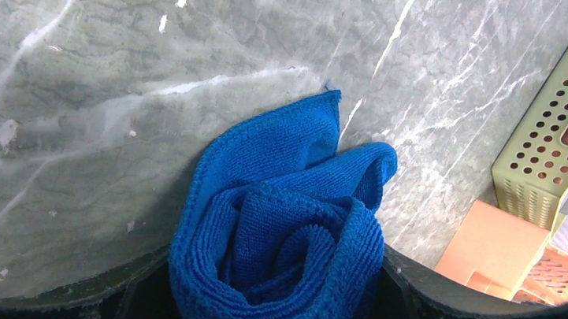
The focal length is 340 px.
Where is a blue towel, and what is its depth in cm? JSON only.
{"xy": [277, 247], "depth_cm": 12.0}
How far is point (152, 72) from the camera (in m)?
0.106
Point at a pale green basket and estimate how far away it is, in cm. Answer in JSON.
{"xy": [540, 165], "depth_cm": 39.4}
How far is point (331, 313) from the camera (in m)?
0.092
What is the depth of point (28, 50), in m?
0.084
